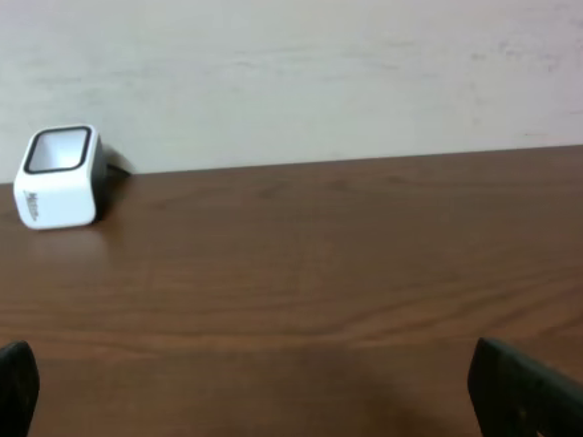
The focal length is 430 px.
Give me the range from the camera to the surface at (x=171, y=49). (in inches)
Approximately 21.1 in.
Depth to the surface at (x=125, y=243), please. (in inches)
Approximately 17.9 in.
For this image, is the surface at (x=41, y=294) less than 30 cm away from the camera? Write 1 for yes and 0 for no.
0
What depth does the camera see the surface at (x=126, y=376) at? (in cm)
Approximately 29.9 cm.
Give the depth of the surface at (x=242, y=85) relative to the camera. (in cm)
Approximately 56.9 cm.
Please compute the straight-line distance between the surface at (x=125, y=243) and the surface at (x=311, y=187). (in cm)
Approximately 24.0 cm.
